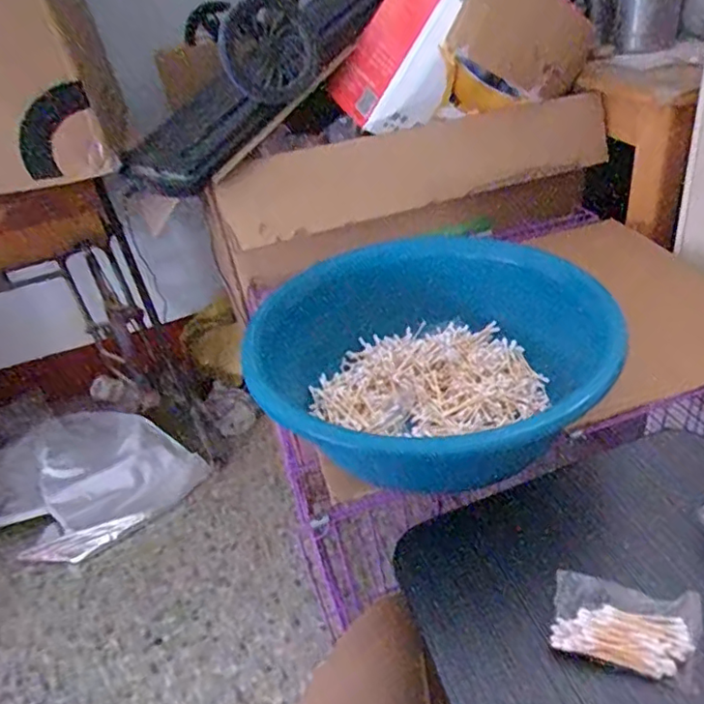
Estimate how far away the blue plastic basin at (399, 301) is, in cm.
66.9
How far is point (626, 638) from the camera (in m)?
0.482
